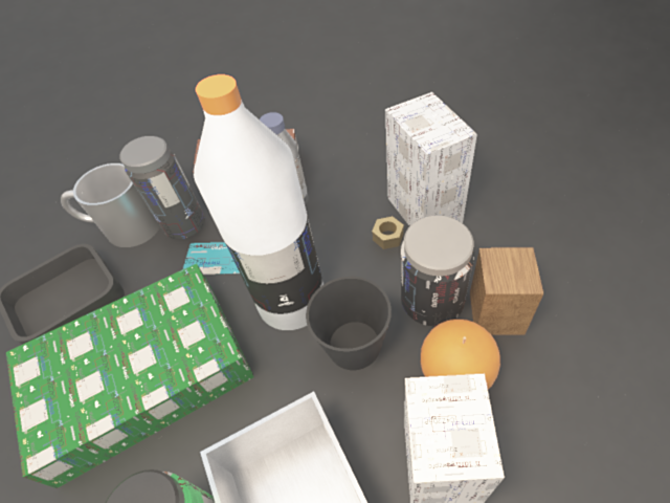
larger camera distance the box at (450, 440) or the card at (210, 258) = the card
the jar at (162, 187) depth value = 60.9 cm
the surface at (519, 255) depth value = 49.8 cm
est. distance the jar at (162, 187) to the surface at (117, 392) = 25.1 cm
